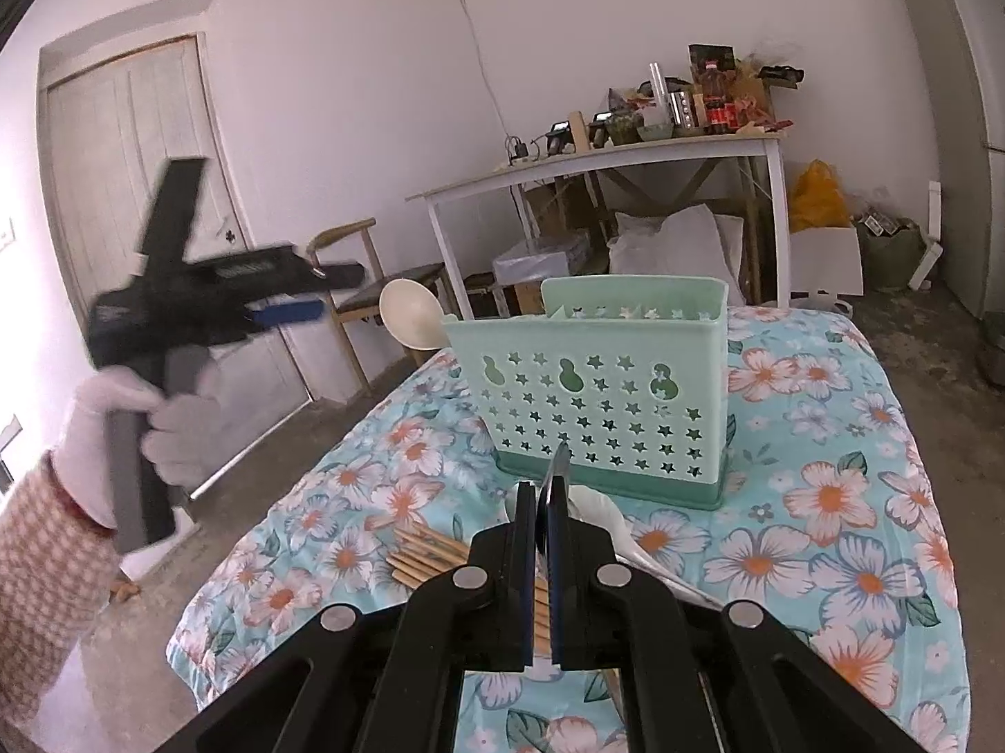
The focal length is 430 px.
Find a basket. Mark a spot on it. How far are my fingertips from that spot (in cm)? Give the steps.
Where the fingertips would meet: pixel (539, 508), depth ~ 12.9 cm
Basket: pixel (616, 372), depth ~ 24.5 cm
Forward = object depth - fingertip depth = 24.5 - 12.9 = 11.6 cm
Right of the fingertips ~ 4.6 cm
Down from the fingertips ~ -4.7 cm
Straight-line distance = sqrt(forward**2 + right**2 + down**2) = sqrt(11.6**2 + 4.6**2 + (-4.7)**2) = 13.3 cm
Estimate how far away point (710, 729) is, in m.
0.040
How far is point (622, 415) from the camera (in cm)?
26.3
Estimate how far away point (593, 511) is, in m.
0.284
